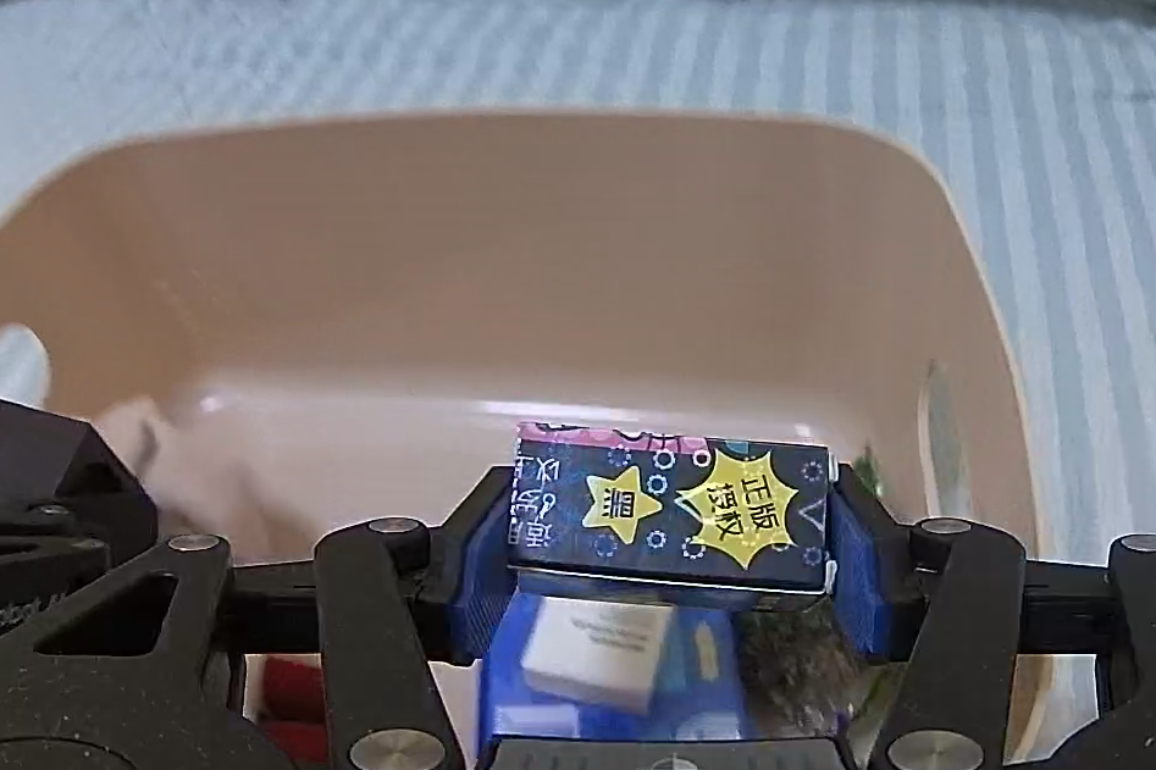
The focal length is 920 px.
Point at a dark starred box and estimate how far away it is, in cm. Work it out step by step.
Location: (673, 507)
Endpoints: (666, 582), (679, 436)
Span in pixels = sqrt((679 - 666)^2 + (582 - 436)^2) = 147 px
True span: about 2.0 cm
Distance = focal length * true span / span in pixels = 920 * 2.0 / 147 = 12.5 cm
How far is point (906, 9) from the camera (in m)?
0.52
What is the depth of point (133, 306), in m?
0.29
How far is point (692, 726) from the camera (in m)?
0.19
